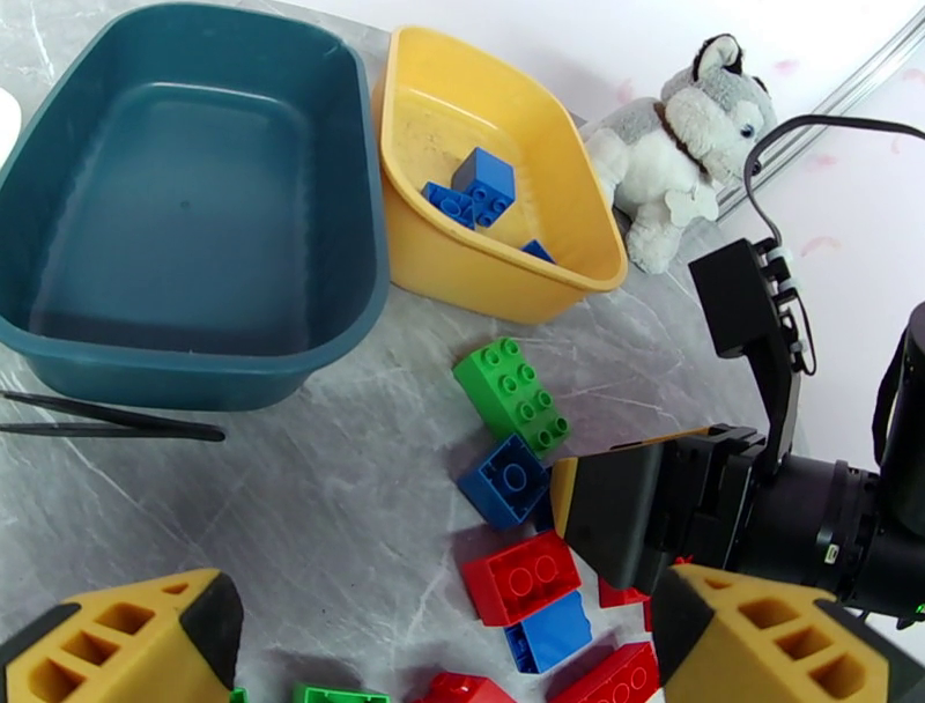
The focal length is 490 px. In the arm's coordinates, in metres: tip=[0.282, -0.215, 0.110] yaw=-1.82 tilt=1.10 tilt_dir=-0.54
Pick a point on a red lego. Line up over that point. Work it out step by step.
Red lego: at (515, 582)
Spot straight below the gripper: (321, 607)
Gap right in the picture ≈ 0.082 m
Gap up in the picture ≈ 0.015 m
Picture right, in the arm's axes = (cos(yaw), sin(yaw)) = (cos(-1.82), sin(-1.82)) = (-0.247, -0.969)
Picture up, in the arm's axes = (-sin(yaw), cos(yaw)) = (0.969, -0.247)
Move = gap right * picture right + gap up * picture up = 0.082 * (-0.247, -0.969) + 0.015 * (0.969, -0.247) = (-0.006, -0.083) m
Goal = tip + move = (0.282, -0.215) + (-0.006, -0.083) = (0.276, -0.298) m
Distance to move = sqrt((-0.006)^2 + (-0.083)^2) = 0.083 m
Lined up to begin with (within 0.02 m)? 0.083 >= 0.02, so no
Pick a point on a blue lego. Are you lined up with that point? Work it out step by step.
Blue lego: at (483, 177)
Spot straight below the gripper: (321, 607)
Gap right in the picture ≈ 0.058 m
Gap up in the picture ≈ 0.246 m
Picture right, in the arm's axes = (cos(yaw), sin(yaw)) = (cos(-1.82), sin(-1.82)) = (-0.247, -0.969)
Picture up, in the arm's axes = (-sin(yaw), cos(yaw)) = (0.969, -0.247)
Move = gap right * picture right + gap up * picture up = 0.058 * (-0.247, -0.969) + 0.246 * (0.969, -0.247) = (0.224, -0.117) m
Goal = tip + move = (0.282, -0.215) + (0.224, -0.117) = (0.506, -0.332) m
Distance to move = sqrt(0.224^2 + (-0.117)^2) = 0.253 m
Lined up (within 0.02 m)? 0.253 >= 0.02, so no
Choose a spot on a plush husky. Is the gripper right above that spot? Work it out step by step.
Plush husky: at (663, 155)
Spot straight below the gripper: (321, 607)
Gap right in the picture ≈ 0.207 m
Gap up in the picture ≈ 0.329 m
Picture right, in the arm's axes = (cos(yaw), sin(yaw)) = (cos(-1.82), sin(-1.82)) = (-0.247, -0.969)
Picture up, in the arm's axes = (-sin(yaw), cos(yaw)) = (0.969, -0.247)
Move = gap right * picture right + gap up * picture up = 0.207 * (-0.247, -0.969) + 0.329 * (0.969, -0.247) = (0.268, -0.282) m
Goal = tip + move = (0.282, -0.215) + (0.268, -0.282) = (0.550, -0.497) m
Distance to move = sqrt(0.268^2 + (-0.282)^2) = 0.389 m
Lined up (within 0.02 m)? 0.389 >= 0.02, so no
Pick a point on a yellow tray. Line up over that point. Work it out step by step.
Yellow tray: at (444, 98)
Spot straight below the gripper: (321, 607)
Gap right in the picture ≈ 0.042 m
Gap up in the picture ≈ 0.380 m
Picture right, in the arm's axes = (cos(yaw), sin(yaw)) = (cos(-1.82), sin(-1.82)) = (-0.247, -0.969)
Picture up, in the arm's axes = (-sin(yaw), cos(yaw)) = (0.969, -0.247)
Move = gap right * picture right + gap up * picture up = 0.042 * (-0.247, -0.969) + 0.380 * (0.969, -0.247) = (0.358, -0.135) m
Goal = tip + move = (0.282, -0.215) + (0.358, -0.135) = (0.640, -0.350) m
Distance to move = sqrt(0.358^2 + (-0.135)^2) = 0.383 m
Lined up to begin with (within 0.02 m)? 0.383 >= 0.02, so no
